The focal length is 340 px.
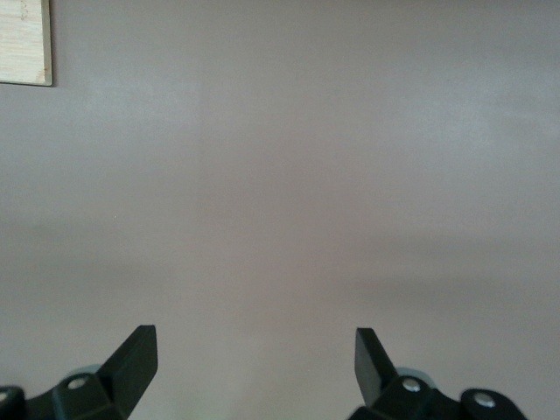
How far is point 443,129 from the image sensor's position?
0.532 metres

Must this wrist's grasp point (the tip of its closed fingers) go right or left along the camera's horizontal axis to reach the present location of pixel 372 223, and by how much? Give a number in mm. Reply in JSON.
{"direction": "right", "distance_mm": 160}

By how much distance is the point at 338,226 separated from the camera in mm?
561

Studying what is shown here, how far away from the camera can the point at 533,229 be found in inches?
21.90

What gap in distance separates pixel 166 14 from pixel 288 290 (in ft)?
1.573

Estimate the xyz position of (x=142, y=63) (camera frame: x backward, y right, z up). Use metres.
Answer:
(-0.523, -0.218, 0.230)

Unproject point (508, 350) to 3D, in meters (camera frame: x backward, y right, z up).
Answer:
(-0.594, 0.401, -0.246)

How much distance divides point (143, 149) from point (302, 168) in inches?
10.20

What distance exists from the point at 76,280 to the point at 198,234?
23.3 centimetres

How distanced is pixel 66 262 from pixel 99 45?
0.362 meters

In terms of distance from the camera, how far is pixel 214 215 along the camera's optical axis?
562mm

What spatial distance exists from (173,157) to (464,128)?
1.526 feet

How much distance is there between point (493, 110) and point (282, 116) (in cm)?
33.2

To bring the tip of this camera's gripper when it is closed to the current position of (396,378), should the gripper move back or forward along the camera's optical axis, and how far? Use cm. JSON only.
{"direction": "back", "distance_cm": 5.3}

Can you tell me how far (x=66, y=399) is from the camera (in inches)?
3.88

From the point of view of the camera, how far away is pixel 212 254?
1.882 ft

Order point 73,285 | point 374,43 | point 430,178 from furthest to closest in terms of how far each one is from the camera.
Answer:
point 73,285
point 430,178
point 374,43

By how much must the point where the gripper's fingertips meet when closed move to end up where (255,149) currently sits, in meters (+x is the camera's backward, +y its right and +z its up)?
(-0.378, -0.033, 0.159)

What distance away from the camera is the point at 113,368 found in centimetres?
11.4

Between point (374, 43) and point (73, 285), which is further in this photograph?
point (73, 285)

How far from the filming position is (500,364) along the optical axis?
1.964 feet

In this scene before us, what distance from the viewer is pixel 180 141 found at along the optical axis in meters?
0.542

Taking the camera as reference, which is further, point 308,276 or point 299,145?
point 308,276

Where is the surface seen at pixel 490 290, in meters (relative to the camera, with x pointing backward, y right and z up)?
(-0.576, 0.357, -0.137)

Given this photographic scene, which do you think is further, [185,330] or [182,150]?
[185,330]

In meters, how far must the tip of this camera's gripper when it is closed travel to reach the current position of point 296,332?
0.459

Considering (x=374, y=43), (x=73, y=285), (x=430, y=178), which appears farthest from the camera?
(x=73, y=285)
